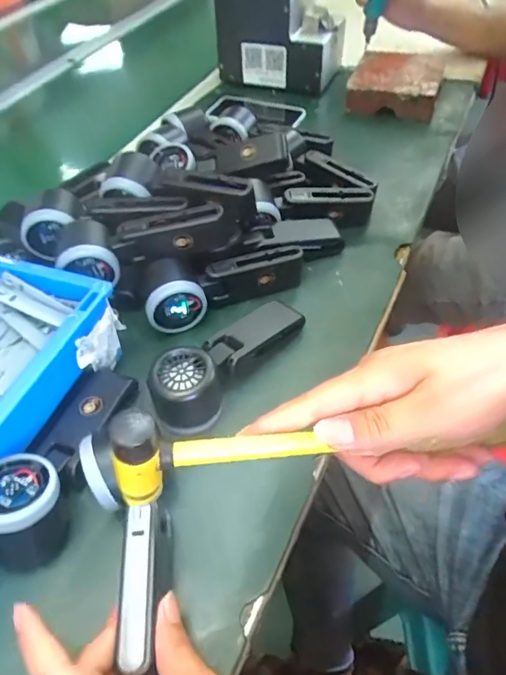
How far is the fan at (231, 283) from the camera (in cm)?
49.8
